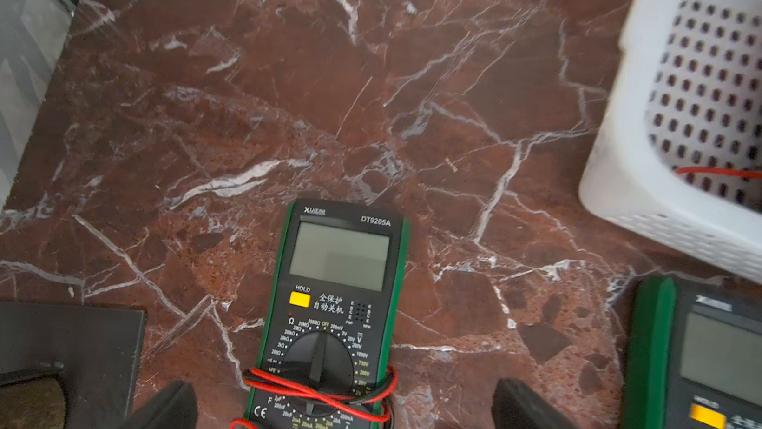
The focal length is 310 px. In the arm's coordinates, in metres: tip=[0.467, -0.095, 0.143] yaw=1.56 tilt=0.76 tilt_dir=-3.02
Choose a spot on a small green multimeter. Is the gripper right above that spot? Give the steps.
Small green multimeter: at (329, 323)
Where the gripper would land: (363, 355)
Gap right in the picture: about -0.020 m
Gap up in the picture: about 0.018 m
Picture right, in the arm's axes = (cos(yaw), sin(yaw)) = (cos(1.56), sin(1.56)) = (0.011, 1.000)
Picture up, in the arm's axes = (-sin(yaw), cos(yaw)) = (-1.000, 0.011)
Move = gap right * picture right + gap up * picture up = -0.020 * (0.011, 1.000) + 0.018 * (-1.000, 0.011) = (-0.018, -0.020) m
New position = tip + move = (0.467, -0.095) + (-0.018, -0.020) = (0.449, -0.115) m
Distance to move = sqrt((-0.018)^2 + (-0.020)^2) = 0.027 m
Lined up (within 0.02 m)? 0.027 >= 0.02, so no
